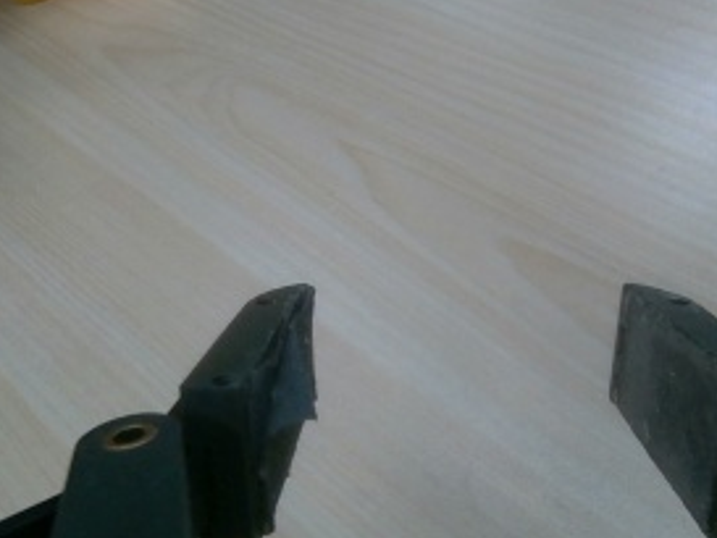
depth at the spot at (x=655, y=520) (metres): 0.15
range to the spot at (x=35, y=499) (metres): 0.18
depth at the spot at (x=681, y=143) (metres): 0.22
the spot at (x=471, y=124) vs the spot at (x=411, y=303) closest: spot at (x=411, y=303)
farther item, the spot at (x=663, y=45) vs the spot at (x=502, y=465): spot at (x=663, y=45)
point-to-point distance the spot at (x=502, y=465)–the spot at (x=35, y=499) (metres): 0.14
the spot at (x=655, y=520) to the spot at (x=681, y=143) straight line (metres): 0.15
point-to-point distance the spot at (x=663, y=45)–the spot at (x=471, y=124) (metres): 0.10
